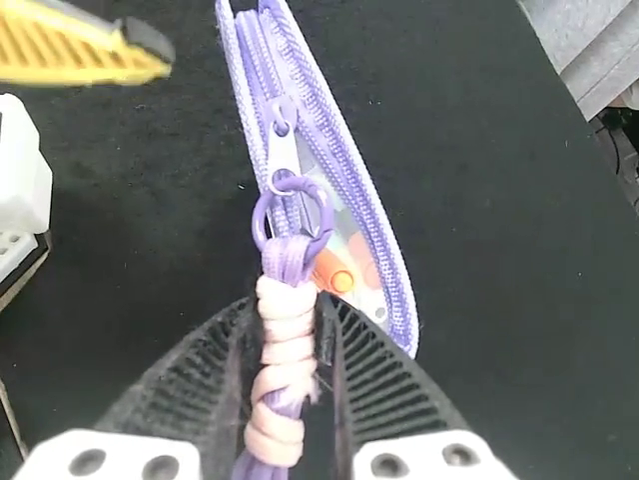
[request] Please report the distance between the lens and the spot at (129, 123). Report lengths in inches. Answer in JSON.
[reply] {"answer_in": 12.1}
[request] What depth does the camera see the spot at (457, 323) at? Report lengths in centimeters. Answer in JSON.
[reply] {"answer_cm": 35.1}
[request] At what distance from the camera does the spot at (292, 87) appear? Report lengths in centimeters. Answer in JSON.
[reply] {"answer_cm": 15.6}
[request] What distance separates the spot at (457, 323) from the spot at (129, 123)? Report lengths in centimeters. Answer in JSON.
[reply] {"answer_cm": 28.0}
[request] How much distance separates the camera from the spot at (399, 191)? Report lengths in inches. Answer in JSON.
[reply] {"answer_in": 14.0}
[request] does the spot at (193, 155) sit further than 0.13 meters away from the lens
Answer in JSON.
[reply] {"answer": true}
